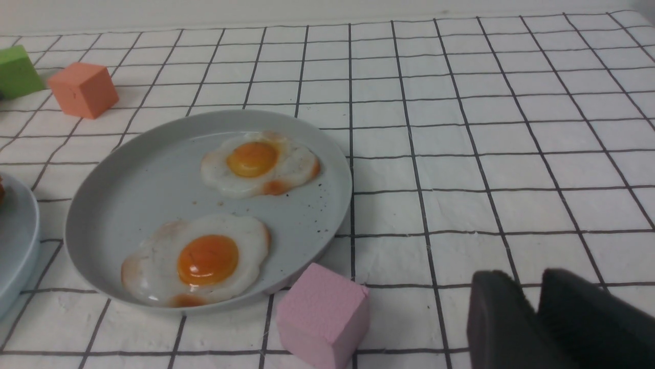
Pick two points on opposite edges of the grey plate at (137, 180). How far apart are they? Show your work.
Physical size ≈ 18.3 cm
Edge pixels: (64, 230), (351, 193)
Size in pixels = √((351 − 64)² + (230 − 193)²) = 289 px
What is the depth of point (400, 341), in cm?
24.5
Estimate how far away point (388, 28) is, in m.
0.518
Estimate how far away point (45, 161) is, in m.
0.377
